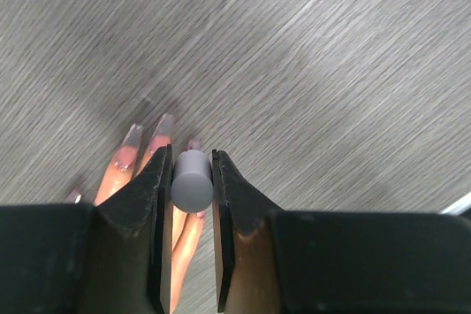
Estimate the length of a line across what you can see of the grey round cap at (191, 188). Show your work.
True size: about 2.5 cm
Endpoints: (191, 149), (191, 213)
Size in pixels = 213 - 149 = 64 px
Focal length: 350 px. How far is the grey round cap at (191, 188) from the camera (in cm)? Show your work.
Distance from the camera = focal length * true size / size in pixels = 350 * 2.5 / 64 = 13.7 cm
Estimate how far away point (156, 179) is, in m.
0.106
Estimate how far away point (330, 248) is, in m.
0.032
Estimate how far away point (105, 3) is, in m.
0.174
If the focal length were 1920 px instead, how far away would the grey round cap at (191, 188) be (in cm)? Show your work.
Distance from the camera = focal length * true size / size in pixels = 1920 * 2.5 / 64 = 75.0 cm
